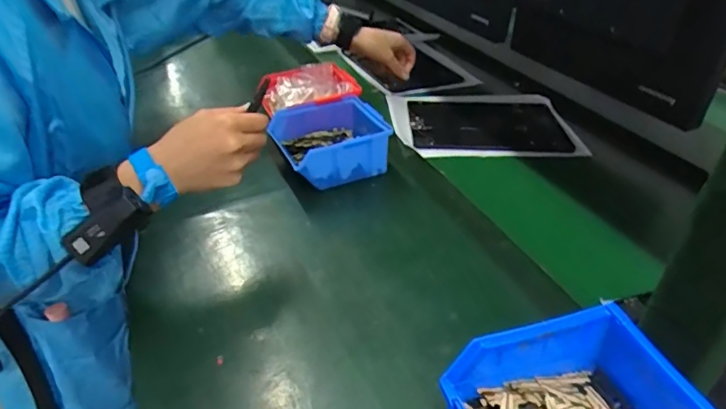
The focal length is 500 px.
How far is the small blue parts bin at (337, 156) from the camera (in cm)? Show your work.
Opposite edges: (267, 132), (393, 132)
True size ≈ 16.9 cm
Apparent size = 393 − 267 = 126 px
Depth = focal length × true size / apparent size = 500 × 16.9 / 126 = 67.1 cm
